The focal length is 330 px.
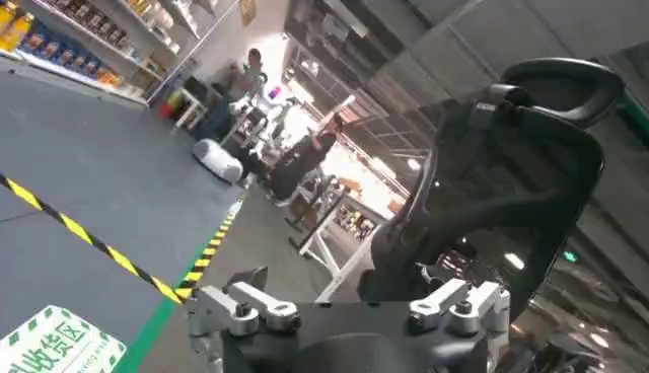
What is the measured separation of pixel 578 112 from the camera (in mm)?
706

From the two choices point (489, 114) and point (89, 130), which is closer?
point (489, 114)

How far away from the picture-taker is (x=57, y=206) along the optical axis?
1206mm

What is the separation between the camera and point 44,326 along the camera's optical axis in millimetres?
755

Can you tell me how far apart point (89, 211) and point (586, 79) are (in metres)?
1.705

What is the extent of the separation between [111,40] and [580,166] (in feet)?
11.510

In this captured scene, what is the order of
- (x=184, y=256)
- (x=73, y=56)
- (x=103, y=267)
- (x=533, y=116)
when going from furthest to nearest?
(x=73, y=56) > (x=184, y=256) > (x=103, y=267) > (x=533, y=116)

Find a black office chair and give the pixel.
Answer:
(506,192)

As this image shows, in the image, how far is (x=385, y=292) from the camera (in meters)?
0.838

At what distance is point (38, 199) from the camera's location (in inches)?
45.35

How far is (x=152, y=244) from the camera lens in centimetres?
151.7

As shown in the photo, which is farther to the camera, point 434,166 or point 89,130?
point 89,130

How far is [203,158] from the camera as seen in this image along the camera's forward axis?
13.675ft

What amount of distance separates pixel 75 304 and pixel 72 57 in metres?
2.549

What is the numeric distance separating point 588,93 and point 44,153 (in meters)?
2.001

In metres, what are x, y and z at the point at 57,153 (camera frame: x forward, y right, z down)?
(1.570, -1.297, -0.182)

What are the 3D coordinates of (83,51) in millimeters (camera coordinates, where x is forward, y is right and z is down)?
(2649, -1974, -1137)

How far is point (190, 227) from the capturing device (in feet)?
6.753
